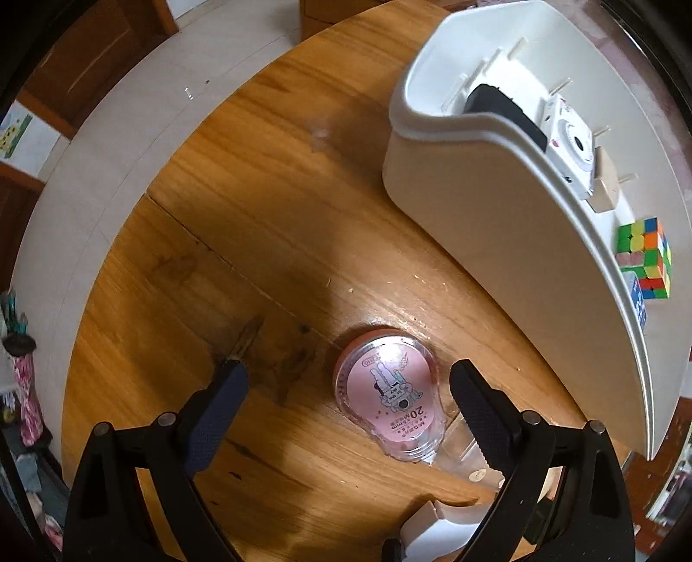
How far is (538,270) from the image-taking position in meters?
0.074

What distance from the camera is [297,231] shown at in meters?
0.118

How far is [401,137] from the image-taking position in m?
0.073

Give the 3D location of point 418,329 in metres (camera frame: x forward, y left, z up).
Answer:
(0.122, -0.034, -0.019)

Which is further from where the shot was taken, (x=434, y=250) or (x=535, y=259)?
(x=434, y=250)

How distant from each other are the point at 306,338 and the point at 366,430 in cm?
5.0

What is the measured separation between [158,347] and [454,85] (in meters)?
0.207

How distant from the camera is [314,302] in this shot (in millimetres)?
118

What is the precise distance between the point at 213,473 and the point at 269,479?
0.033 meters

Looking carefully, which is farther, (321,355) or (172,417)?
(321,355)

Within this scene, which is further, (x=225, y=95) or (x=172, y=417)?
(x=225, y=95)

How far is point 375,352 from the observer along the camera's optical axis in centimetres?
10.2

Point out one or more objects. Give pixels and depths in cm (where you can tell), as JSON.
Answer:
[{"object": "tabletop", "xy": [260, 195], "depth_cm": 11.6}, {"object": "pink correction tape", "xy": [385, 398], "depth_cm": 10.3}, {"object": "bin", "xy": [476, 195], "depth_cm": 7.0}, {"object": "colour cube", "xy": [645, 257]}]

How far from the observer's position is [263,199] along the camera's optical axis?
11.6cm

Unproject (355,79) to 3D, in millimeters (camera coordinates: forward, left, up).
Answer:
(124, -5, 127)

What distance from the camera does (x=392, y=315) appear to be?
0.121 metres

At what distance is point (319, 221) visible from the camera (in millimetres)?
119

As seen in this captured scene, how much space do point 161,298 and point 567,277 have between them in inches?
6.62
